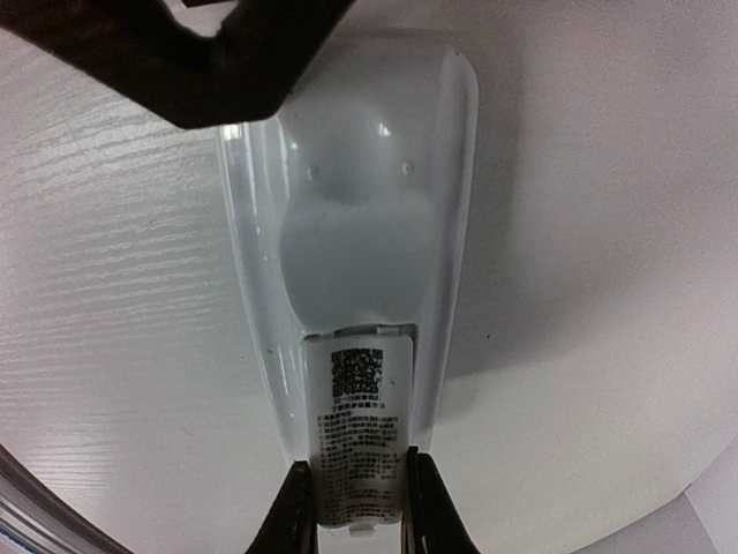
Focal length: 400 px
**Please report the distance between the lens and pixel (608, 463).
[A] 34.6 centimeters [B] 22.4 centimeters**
[B] 22.4 centimeters

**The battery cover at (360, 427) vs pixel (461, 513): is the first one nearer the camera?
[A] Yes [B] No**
[A] Yes

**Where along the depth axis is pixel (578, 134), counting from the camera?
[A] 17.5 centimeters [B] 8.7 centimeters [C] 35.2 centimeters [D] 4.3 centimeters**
[B] 8.7 centimeters

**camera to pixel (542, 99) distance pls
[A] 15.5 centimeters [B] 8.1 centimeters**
[B] 8.1 centimeters

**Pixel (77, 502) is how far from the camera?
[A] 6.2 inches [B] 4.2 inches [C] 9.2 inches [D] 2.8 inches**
[A] 6.2 inches

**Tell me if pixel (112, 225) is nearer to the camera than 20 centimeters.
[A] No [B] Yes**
[B] Yes

